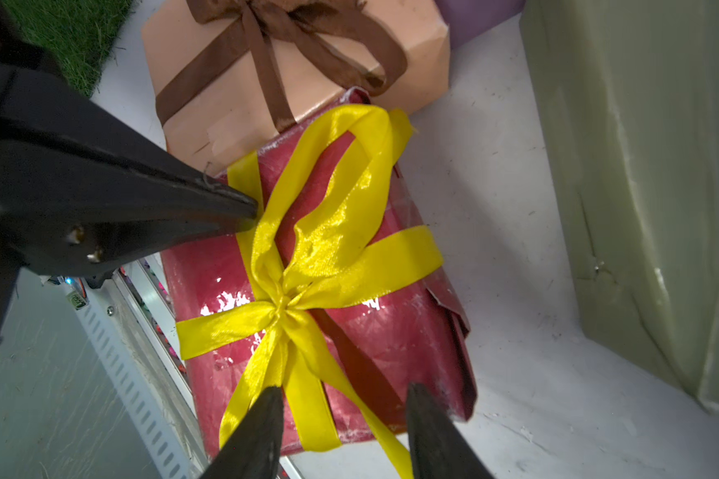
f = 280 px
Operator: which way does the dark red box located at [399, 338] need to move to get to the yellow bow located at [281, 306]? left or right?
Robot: Left.
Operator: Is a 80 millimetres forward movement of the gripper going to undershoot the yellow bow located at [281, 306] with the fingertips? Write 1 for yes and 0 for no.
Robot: 0
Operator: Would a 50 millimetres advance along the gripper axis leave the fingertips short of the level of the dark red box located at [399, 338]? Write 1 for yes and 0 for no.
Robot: 0
